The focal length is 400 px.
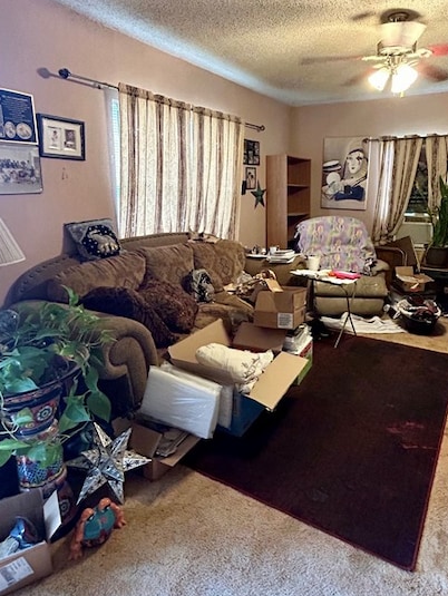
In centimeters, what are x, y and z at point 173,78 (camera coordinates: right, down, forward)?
(-42, -189, 334)

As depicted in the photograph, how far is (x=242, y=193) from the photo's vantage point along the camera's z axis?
4.41m

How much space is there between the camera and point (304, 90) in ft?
14.0

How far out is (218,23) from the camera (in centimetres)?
257

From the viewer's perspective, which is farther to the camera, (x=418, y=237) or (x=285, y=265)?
(x=418, y=237)

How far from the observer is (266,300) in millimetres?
2660

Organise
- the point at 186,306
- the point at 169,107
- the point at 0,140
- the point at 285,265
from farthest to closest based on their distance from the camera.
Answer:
the point at 285,265 → the point at 169,107 → the point at 186,306 → the point at 0,140

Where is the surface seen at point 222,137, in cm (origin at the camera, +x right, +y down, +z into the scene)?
(0, -160, 385)

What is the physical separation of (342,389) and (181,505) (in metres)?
1.33

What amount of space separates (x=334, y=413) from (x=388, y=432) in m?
0.33

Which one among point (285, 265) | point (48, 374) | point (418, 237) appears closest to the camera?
point (48, 374)

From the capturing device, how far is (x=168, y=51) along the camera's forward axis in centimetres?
320

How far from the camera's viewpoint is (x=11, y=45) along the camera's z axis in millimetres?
2258

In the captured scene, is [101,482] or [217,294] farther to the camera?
[217,294]

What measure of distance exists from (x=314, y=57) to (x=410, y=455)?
3036mm

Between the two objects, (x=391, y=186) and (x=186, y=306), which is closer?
(x=186, y=306)

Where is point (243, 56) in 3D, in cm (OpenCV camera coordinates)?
(17, -204, 320)

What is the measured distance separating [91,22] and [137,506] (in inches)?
114

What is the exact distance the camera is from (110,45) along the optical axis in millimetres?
2793

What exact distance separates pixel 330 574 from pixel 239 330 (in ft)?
4.87

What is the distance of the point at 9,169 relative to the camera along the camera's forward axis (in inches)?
93.4

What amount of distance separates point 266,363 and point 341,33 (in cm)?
235

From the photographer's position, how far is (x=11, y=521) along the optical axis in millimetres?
1680
